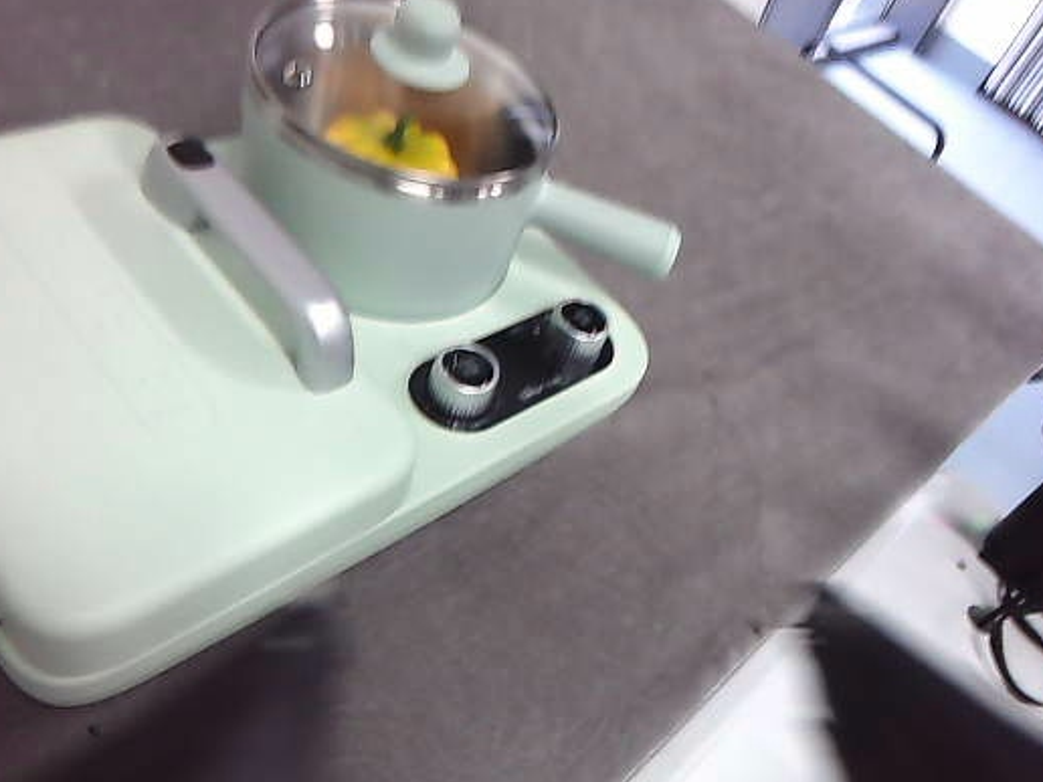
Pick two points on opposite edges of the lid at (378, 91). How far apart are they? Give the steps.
Actual size: about 15.2 cm
Edge pixels: (256, 89), (543, 95)
Apparent size = sqrt((543 - 256)^2 + (95 - 89)^2) = 287 px
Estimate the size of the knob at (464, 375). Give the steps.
Actual size: about 3.8 cm
Edge pixels: (464, 346), (464, 419)
Apparent size = 419 - 346 = 73 px
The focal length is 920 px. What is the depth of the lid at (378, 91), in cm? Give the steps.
Depth = focal length * actual size / apparent size = 920 * 15.2 / 287 = 48.7 cm
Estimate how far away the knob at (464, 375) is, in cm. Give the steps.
Depth = focal length * actual size / apparent size = 920 * 3.8 / 73 = 47.9 cm
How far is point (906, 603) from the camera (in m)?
0.545
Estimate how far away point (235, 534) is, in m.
0.341
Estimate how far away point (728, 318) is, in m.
0.674
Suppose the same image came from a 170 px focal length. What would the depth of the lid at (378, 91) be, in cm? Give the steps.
Depth = focal length * actual size / apparent size = 170 * 15.2 / 287 = 9.0 cm
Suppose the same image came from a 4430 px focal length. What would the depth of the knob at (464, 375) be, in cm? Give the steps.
Depth = focal length * actual size / apparent size = 4430 * 3.8 / 73 = 230.6 cm
